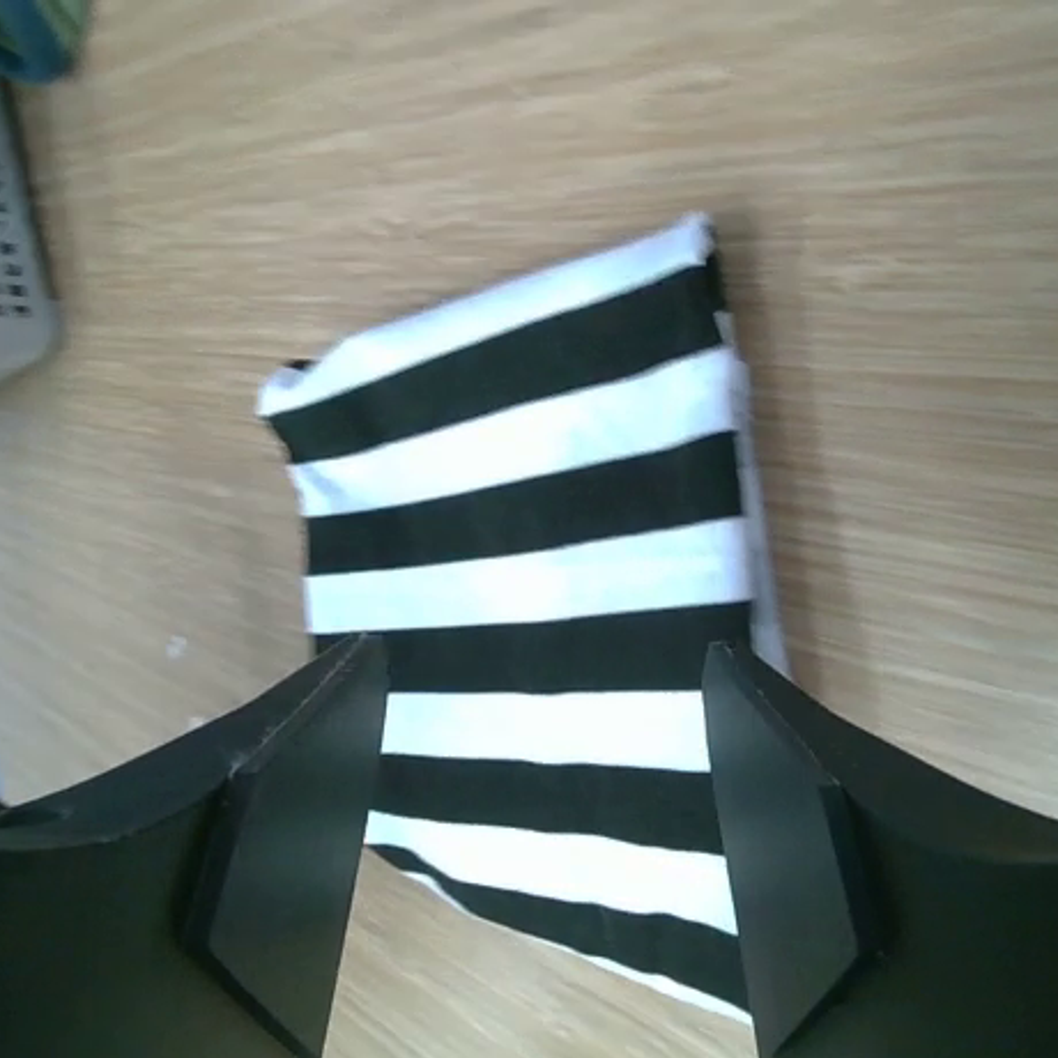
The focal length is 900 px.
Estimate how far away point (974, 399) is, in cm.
18.5
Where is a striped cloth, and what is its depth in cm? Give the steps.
Position in the image: (523, 472)
Opposite edges: (480, 294), (634, 976)
Apparent size = sqrt((634 - 480)^2 + (976 - 294)^2) = 699 px
Real size: about 18.5 cm
Depth = focal length * real size / apparent size = 900 * 18.5 / 699 = 23.8 cm
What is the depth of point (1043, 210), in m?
0.17
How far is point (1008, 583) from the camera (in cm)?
18.7
